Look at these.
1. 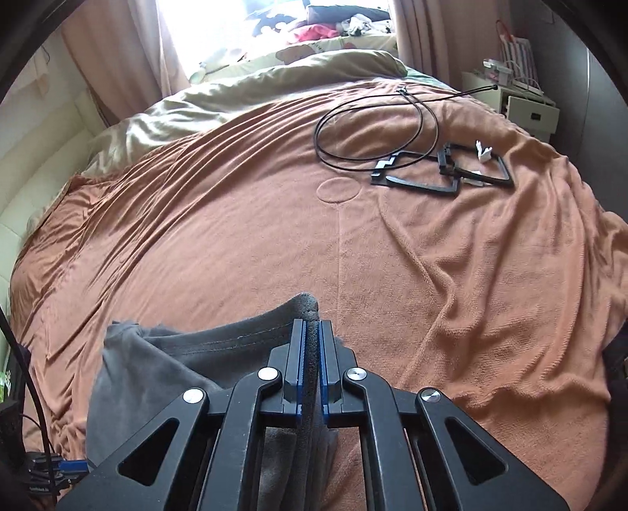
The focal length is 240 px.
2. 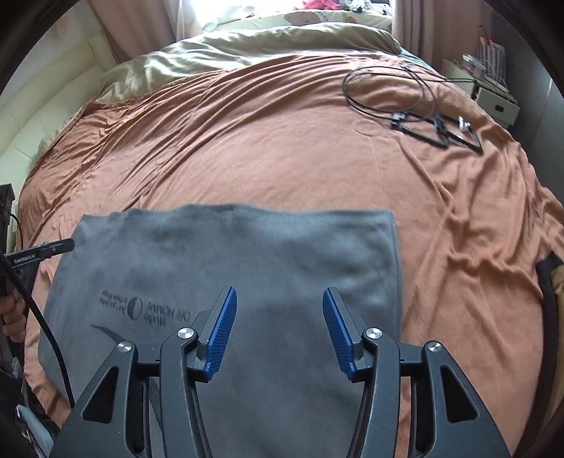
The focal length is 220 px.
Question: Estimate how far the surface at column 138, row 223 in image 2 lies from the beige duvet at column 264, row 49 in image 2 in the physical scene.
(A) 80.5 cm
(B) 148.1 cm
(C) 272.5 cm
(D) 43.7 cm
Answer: A

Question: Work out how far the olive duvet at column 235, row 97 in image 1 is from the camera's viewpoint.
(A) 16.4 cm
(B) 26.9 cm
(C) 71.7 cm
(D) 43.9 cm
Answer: C

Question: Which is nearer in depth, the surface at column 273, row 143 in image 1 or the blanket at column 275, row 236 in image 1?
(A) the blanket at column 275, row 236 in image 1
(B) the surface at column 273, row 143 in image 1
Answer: A

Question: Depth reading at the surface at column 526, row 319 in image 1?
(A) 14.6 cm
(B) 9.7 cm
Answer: A

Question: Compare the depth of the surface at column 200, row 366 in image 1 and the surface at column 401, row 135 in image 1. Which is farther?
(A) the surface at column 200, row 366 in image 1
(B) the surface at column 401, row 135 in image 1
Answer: B

